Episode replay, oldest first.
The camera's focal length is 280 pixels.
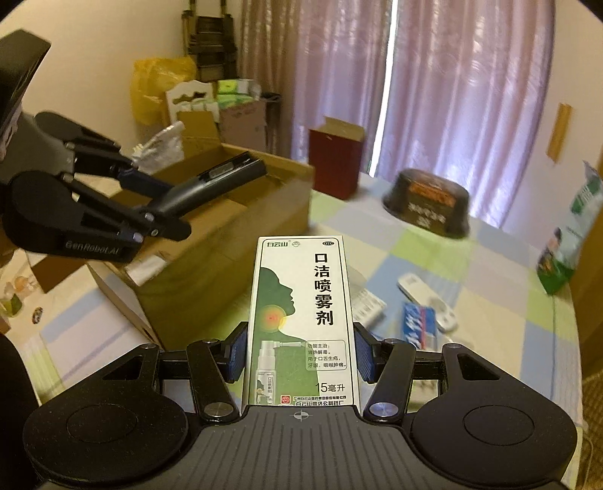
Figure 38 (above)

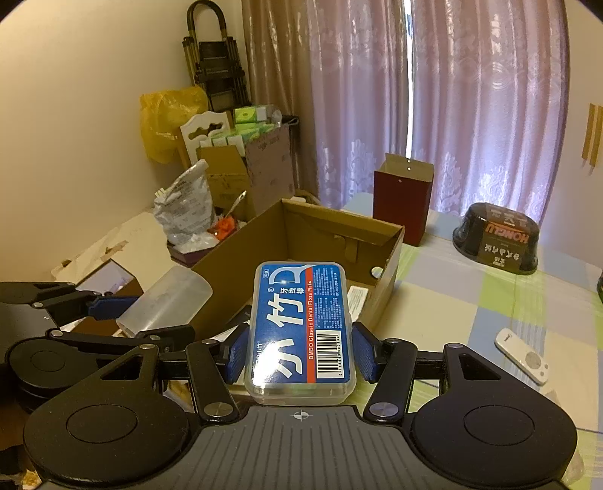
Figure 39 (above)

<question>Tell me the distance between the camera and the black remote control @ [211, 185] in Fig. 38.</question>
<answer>20.6 centimetres</answer>
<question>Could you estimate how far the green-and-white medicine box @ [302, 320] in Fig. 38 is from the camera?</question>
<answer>12.9 centimetres</answer>
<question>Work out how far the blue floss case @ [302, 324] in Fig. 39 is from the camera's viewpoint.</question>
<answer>12.9 centimetres</answer>
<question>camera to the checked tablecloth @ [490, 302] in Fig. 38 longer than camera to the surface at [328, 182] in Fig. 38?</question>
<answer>no</answer>
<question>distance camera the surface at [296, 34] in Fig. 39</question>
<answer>126.8 centimetres</answer>
